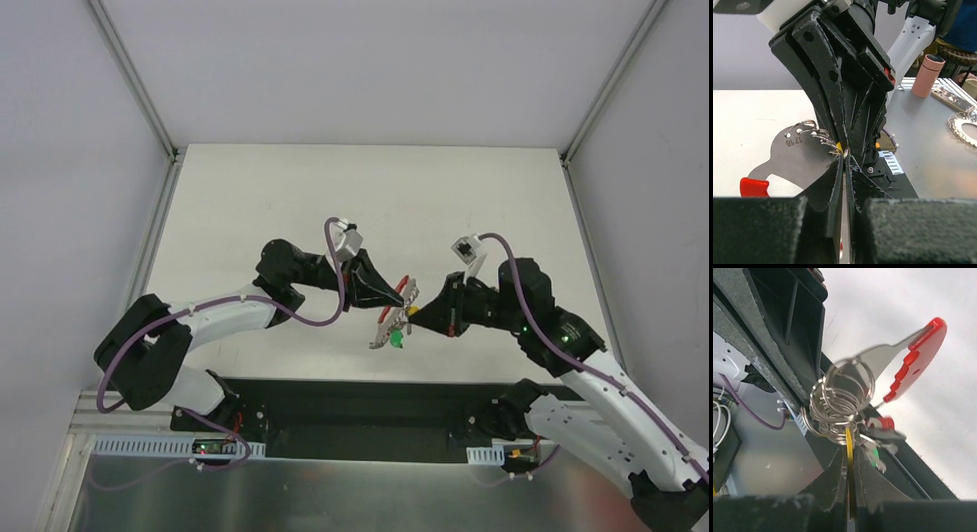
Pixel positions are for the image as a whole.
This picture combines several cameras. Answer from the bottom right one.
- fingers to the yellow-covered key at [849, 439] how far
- 0.4 inches.
